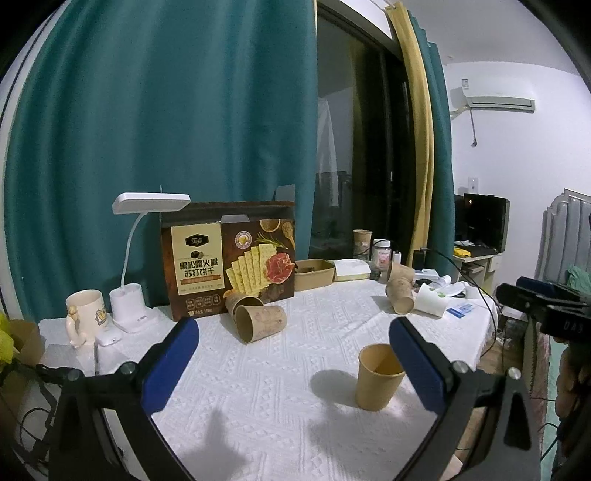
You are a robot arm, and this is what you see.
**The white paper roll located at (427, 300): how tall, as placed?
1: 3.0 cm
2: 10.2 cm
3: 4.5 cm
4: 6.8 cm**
4

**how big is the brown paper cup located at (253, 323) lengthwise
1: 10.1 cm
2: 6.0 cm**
1

